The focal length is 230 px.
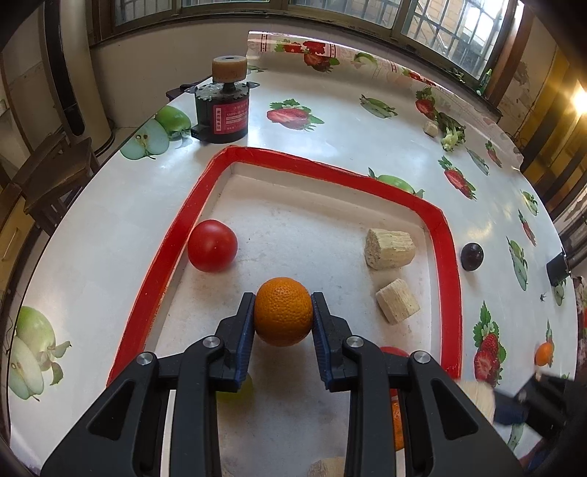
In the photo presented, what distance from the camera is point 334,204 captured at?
0.190 m

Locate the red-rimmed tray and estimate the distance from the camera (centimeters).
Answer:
(294,160), 17.4 centimeters

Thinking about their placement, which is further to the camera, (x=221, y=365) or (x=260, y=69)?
(x=260, y=69)

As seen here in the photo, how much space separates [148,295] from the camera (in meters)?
0.109

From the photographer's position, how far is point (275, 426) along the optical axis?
100 millimetres

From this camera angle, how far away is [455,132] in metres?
0.308

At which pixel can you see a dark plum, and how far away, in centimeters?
(471, 257), 16.6 centimeters

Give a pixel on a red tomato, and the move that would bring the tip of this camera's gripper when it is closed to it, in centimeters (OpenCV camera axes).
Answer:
(212,246), offset (-4.1, -3.1, -0.1)

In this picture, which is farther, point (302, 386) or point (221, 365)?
point (302, 386)

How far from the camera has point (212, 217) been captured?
16.9cm

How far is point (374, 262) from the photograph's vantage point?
152mm

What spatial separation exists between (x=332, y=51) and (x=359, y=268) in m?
0.386

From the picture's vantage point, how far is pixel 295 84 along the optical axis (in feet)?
1.110

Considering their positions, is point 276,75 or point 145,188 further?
point 276,75

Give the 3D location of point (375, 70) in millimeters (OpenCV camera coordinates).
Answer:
(202, -369, 355)

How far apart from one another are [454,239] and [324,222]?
0.521 feet

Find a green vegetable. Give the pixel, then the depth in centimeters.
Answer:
(453, 134), 30.7 centimeters

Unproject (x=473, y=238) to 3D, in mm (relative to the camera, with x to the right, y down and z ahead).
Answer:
(236, -3, 204)

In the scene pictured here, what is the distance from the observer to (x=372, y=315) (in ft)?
0.472

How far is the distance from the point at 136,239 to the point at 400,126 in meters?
0.410

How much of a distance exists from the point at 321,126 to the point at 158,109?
5.278 feet
